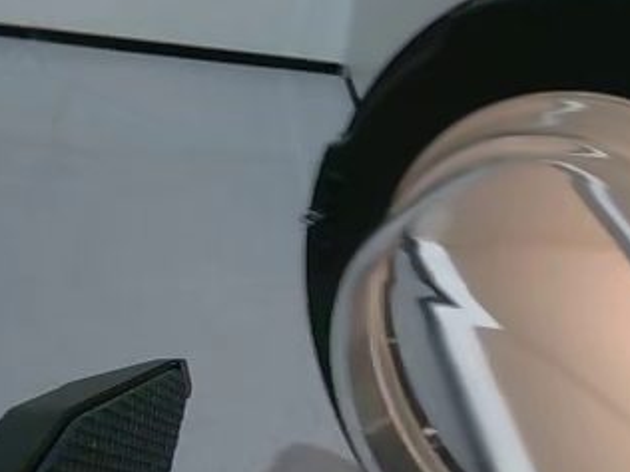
farther from camera (the spot at pixel column 457, row 347 vs the spot at pixel column 4, row 228) ... the spot at pixel column 4, row 228
the spot at pixel column 393, row 6 depth value ... 139.5 cm
z offset the spot at pixel column 361, row 38 from the spot at pixel column 240, row 347 ... 63.0 cm
camera depth of the spot at pixel column 505, row 50 ... 38.9 cm
direct distance the spot at pixel column 361, row 38–the spot at pixel column 505, row 50 ... 123.1 cm
estimated depth of the spot at pixel column 236, row 337 ... 97.1 cm
